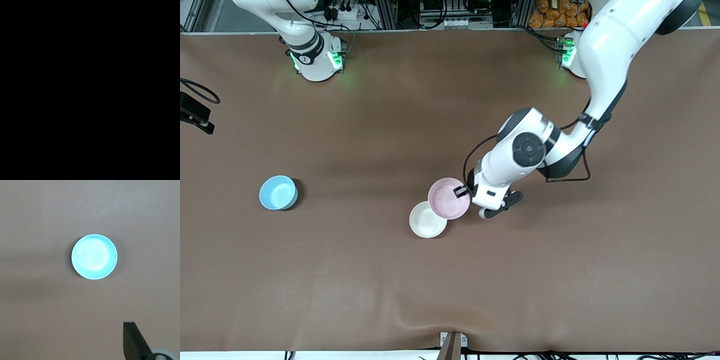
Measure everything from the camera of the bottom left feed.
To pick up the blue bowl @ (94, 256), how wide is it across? About 12.5 cm
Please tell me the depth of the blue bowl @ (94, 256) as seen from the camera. About 63.5 cm
